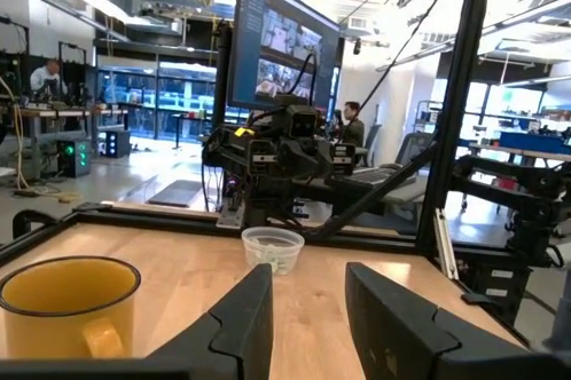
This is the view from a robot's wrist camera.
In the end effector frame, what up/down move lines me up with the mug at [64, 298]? Move 15.3 centimetres down.
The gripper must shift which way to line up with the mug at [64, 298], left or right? Left.
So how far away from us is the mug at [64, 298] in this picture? It's roughly 36.7 centimetres from the lens.
